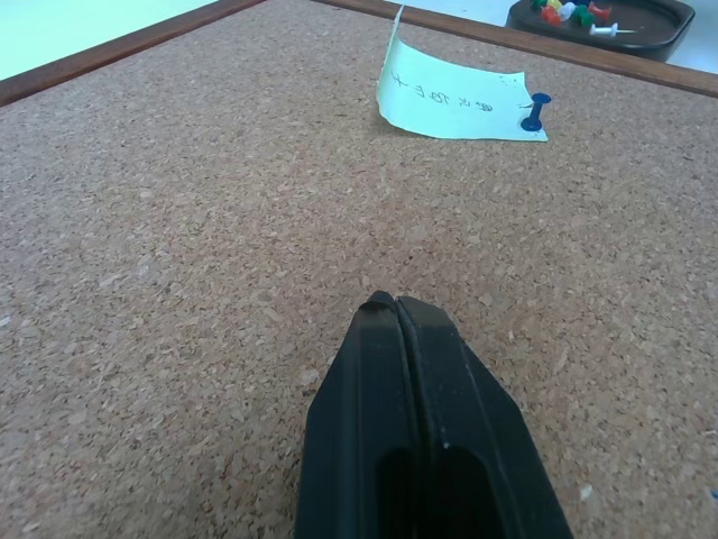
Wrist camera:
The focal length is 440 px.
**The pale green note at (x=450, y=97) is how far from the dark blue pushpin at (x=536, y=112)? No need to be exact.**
Just about 37 mm.

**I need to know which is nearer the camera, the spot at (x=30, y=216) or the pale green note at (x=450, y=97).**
The spot at (x=30, y=216) is closer to the camera.

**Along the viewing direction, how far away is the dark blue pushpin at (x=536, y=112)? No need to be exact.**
The depth is 165 mm.

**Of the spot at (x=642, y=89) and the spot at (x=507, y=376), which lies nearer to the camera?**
The spot at (x=507, y=376) is closer.

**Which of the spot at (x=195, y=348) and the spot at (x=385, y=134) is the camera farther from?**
The spot at (x=385, y=134).

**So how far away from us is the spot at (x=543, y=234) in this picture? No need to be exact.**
Depth: 130 mm.

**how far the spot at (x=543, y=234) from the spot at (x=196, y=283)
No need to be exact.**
Best guess: 99 mm.

